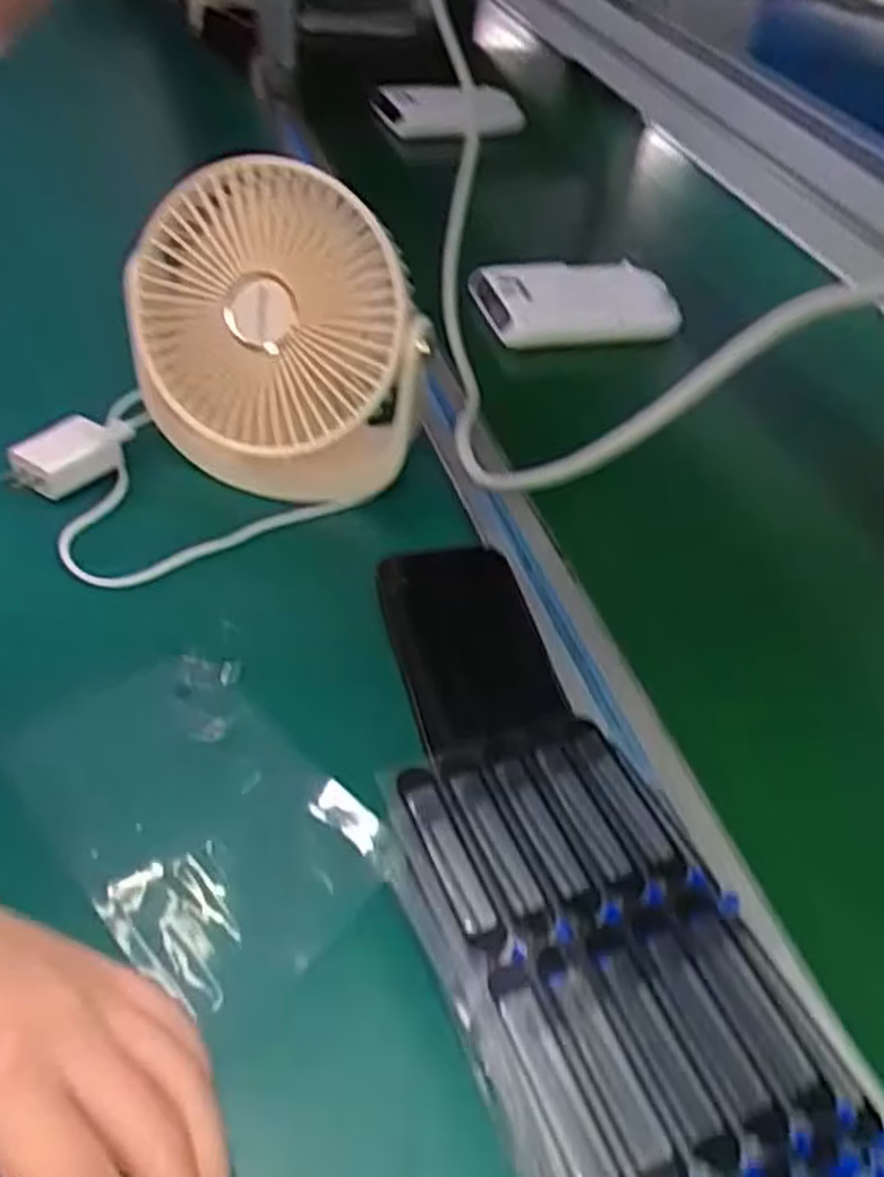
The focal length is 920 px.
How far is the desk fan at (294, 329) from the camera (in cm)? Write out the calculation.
Endpoints: (274, 156), (274, 500)
Physical size ≈ 19.2 cm
Apparent size = 500 − 156 = 344 px
Depth = focal length × physical size ÷ apparent size = 920 × 19.2 ÷ 344 = 51.3 cm
